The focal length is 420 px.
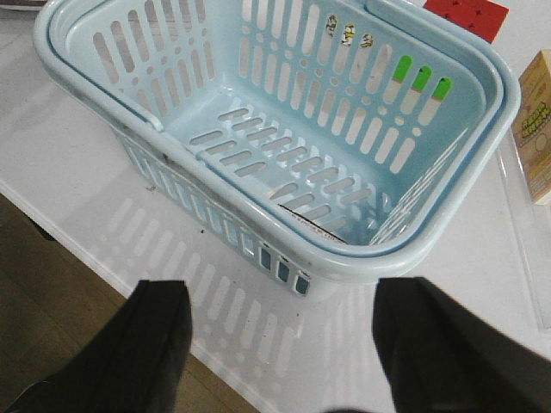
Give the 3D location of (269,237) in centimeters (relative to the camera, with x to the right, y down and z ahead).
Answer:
(-0.2, 2.3, 24.2)

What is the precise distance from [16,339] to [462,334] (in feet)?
4.172

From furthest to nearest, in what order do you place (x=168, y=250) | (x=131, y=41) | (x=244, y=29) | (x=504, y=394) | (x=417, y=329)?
(x=244, y=29), (x=168, y=250), (x=131, y=41), (x=417, y=329), (x=504, y=394)

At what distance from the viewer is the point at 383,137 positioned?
1.403 ft

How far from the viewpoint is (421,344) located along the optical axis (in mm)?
89

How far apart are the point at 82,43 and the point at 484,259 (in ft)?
1.387

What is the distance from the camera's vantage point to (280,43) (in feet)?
1.421

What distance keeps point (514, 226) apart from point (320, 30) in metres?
0.294

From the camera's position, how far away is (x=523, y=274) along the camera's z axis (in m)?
0.436

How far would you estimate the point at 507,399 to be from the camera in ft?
0.227

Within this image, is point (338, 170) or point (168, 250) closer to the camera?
point (168, 250)

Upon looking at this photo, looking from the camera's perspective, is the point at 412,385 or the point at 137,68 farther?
the point at 137,68

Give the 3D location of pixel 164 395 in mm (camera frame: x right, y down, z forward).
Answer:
(-22, 40, 87)

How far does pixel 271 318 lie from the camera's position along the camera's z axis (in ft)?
1.302

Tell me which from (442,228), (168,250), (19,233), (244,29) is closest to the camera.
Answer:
(442,228)

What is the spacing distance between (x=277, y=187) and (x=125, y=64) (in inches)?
7.52

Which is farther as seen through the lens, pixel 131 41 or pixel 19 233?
pixel 19 233

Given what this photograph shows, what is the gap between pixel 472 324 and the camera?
0.088m

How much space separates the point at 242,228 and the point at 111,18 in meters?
0.199

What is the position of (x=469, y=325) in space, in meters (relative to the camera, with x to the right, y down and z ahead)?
(0.041, 0.027, 0.088)

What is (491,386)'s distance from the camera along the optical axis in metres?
0.073

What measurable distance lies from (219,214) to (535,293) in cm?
32.5

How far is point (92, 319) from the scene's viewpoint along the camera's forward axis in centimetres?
113.1
